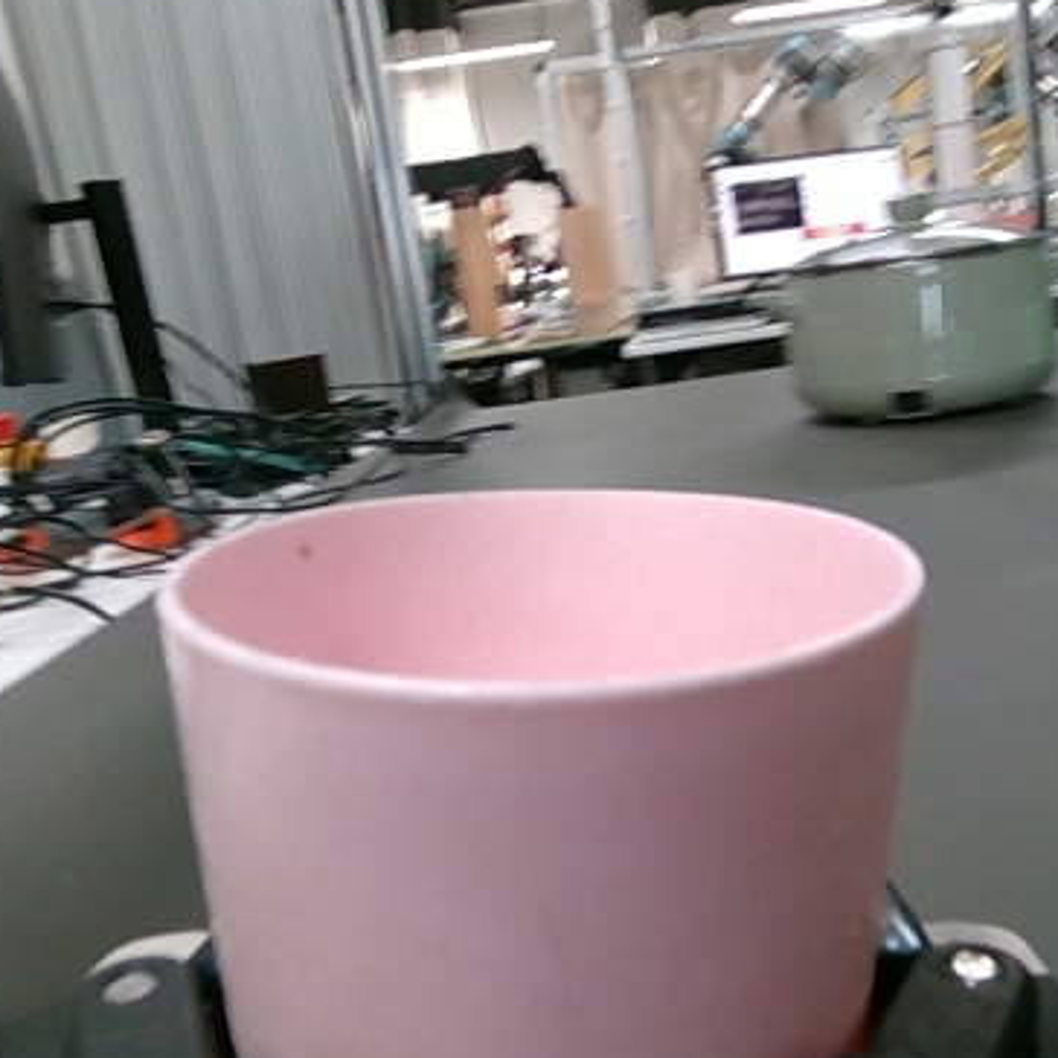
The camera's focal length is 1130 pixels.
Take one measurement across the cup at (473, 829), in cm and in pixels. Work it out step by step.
True size ≈ 5.8 cm
Edge pixels: (196, 829), (890, 829)
Size in the image = 890 − 196 = 694 px
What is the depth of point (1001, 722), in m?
0.37
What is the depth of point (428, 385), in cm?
157.7
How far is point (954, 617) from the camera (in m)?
0.47
